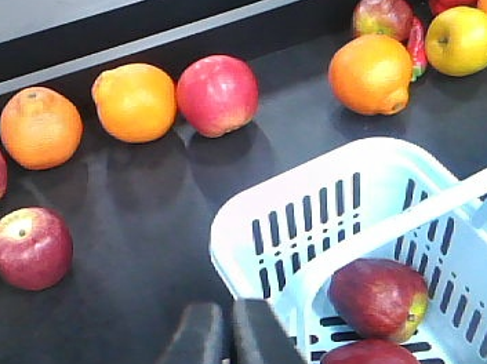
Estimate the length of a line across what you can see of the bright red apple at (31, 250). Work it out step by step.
Real span: about 8.0 cm
Edge pixels: (31, 207), (31, 290)
Span in the image = 290 - 207 = 83 px
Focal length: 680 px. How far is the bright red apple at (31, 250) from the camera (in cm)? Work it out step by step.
Distance from the camera = focal length * real span / span in the image = 680 * 8.0 / 83 = 65.5 cm
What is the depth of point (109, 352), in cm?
62.9
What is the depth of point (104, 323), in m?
0.651
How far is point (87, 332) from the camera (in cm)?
64.5
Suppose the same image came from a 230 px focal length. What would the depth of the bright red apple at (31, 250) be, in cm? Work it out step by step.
Distance from the camera = focal length * real span / span in the image = 230 * 8.0 / 83 = 22.2 cm
